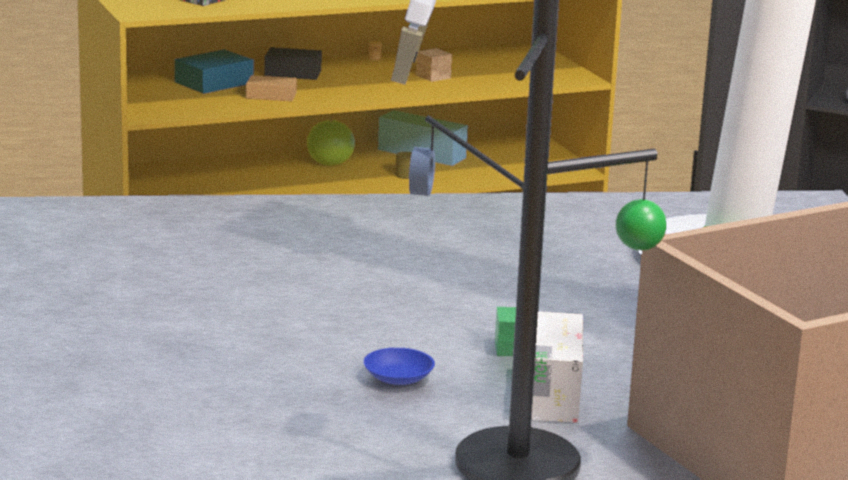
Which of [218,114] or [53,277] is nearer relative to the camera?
[53,277]

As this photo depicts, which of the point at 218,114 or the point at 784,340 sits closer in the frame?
the point at 784,340

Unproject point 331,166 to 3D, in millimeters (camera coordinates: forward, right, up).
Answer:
(3362, -162, 128)

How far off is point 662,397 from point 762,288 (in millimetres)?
183

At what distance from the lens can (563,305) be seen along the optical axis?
2.407 m

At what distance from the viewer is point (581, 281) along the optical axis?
97.78 inches

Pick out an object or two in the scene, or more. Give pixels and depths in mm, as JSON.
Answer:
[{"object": "box", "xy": [558, 367], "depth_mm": 2079}, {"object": "bowl", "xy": [399, 365], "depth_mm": 2213}]

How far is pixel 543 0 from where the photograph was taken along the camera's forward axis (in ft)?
5.959

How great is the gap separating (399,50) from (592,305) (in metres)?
0.399

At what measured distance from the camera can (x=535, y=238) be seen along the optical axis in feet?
6.244

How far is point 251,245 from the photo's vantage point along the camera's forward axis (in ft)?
8.390

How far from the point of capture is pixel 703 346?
195.4 cm

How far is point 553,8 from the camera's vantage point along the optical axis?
5.972 feet

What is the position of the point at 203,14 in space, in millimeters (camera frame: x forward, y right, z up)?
(3001, -344, 352)

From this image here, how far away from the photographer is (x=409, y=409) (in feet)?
6.948

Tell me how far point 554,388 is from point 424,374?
0.521ft

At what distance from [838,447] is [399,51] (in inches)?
30.90

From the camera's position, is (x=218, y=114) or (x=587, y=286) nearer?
(x=587, y=286)
